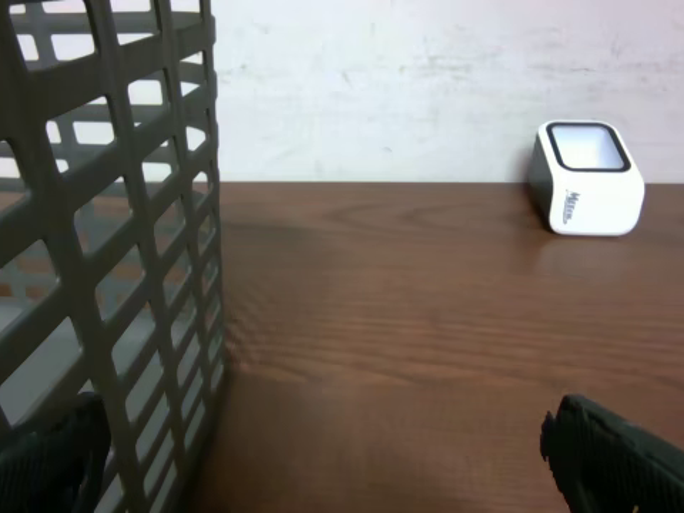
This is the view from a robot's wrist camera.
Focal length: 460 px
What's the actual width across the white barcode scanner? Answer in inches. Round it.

4 inches.

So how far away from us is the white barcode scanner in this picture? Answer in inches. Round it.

18 inches.

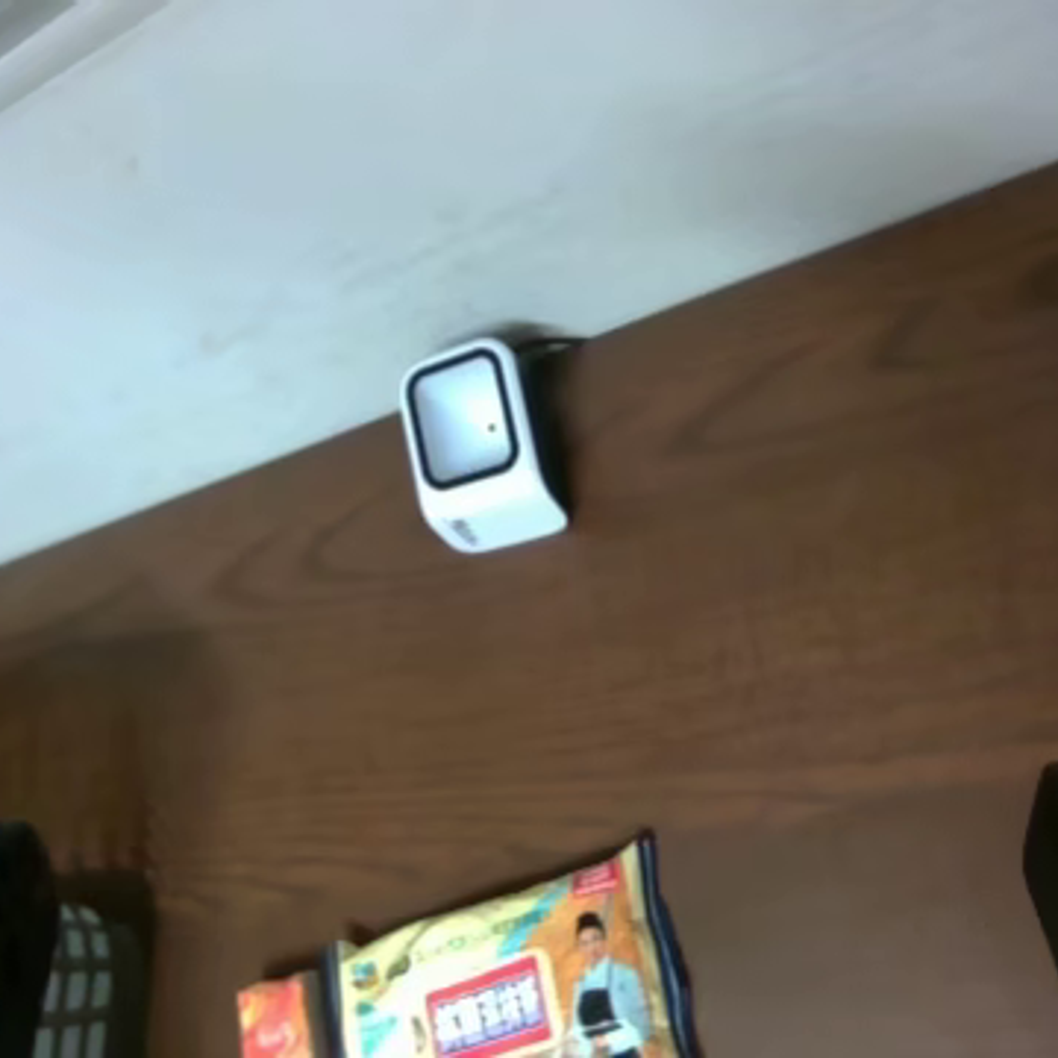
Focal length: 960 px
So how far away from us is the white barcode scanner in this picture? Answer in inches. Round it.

24 inches.

